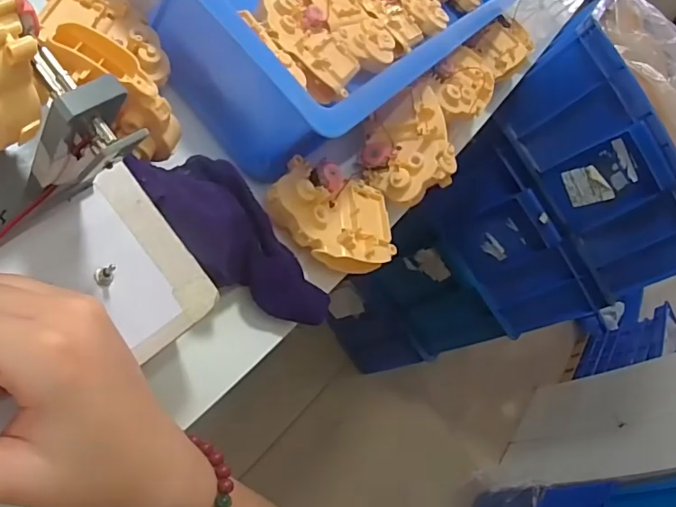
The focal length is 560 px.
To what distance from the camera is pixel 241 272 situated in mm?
326

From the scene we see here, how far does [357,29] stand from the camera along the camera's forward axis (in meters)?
0.475

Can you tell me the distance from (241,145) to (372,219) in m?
0.112

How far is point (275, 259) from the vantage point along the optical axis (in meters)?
0.342

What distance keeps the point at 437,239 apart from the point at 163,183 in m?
0.790

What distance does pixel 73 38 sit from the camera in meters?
0.263

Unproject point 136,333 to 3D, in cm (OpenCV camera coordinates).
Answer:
(-9.0, 3.7, 23.6)

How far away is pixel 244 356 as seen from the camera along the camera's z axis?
1.132ft

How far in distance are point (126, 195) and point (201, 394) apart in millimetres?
133

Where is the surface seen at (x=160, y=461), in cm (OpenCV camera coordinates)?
(-6.4, 8.0, 19.3)

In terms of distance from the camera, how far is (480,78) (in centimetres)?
51.1

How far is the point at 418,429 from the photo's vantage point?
57.16 inches

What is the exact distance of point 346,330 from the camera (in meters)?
1.332

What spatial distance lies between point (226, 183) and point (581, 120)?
0.630 meters

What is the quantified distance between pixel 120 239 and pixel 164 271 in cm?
2.6

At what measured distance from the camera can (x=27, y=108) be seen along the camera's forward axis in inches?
6.72

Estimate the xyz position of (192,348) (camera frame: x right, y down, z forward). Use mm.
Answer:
(-87, 58, 325)
